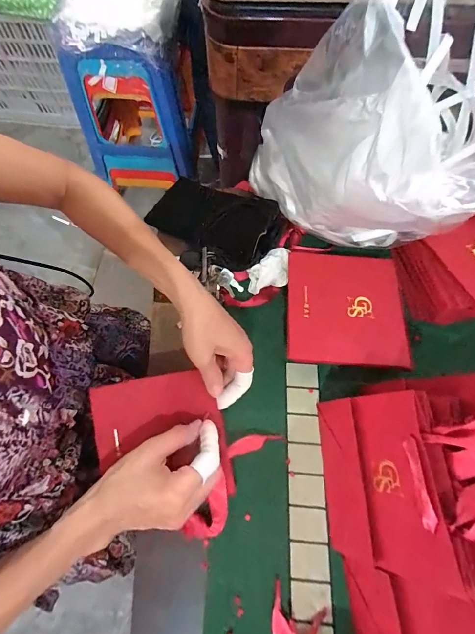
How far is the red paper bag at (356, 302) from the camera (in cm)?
42.6
